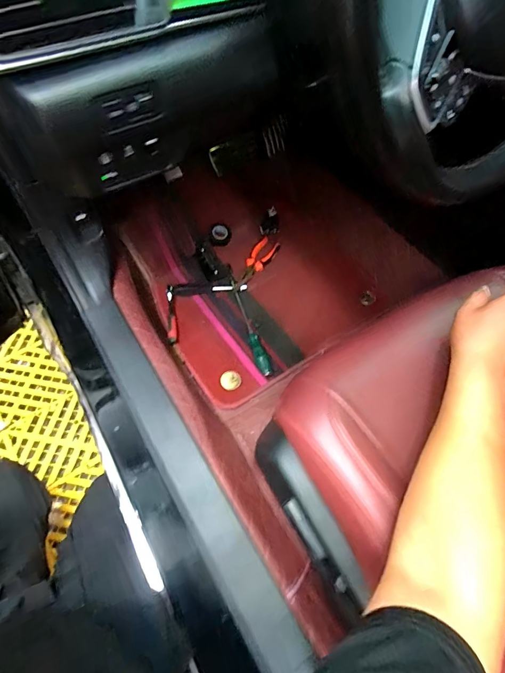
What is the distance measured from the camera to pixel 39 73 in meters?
0.265

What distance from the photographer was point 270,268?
901mm

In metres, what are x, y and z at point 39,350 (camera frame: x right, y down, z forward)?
(-0.622, 0.041, 1.086)

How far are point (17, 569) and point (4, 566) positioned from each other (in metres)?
0.020

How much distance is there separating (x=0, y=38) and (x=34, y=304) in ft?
2.316

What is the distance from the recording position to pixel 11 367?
1.058m

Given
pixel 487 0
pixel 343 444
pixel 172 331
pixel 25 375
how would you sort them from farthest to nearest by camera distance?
pixel 25 375, pixel 172 331, pixel 343 444, pixel 487 0

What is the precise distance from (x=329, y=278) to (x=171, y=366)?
1.392 feet

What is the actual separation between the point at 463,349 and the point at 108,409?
2.557 ft

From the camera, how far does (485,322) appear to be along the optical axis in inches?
16.58

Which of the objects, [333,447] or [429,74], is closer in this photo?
[429,74]

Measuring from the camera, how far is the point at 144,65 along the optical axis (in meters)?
0.292

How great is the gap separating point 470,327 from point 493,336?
0.025m

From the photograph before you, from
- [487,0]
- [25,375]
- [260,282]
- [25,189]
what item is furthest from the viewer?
[25,375]

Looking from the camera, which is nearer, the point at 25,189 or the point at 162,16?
the point at 162,16

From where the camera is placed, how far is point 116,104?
29.7 centimetres

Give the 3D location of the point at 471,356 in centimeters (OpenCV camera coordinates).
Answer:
(24.0, 2.3, 40.8)

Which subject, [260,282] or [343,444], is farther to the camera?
[260,282]

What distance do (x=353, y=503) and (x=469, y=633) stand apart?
0.166 metres

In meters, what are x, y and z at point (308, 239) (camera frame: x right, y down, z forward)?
(0.136, -0.235, 0.899)

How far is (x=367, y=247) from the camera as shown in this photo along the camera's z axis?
2.775ft

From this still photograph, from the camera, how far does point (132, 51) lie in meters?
0.286

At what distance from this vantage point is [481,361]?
403 millimetres
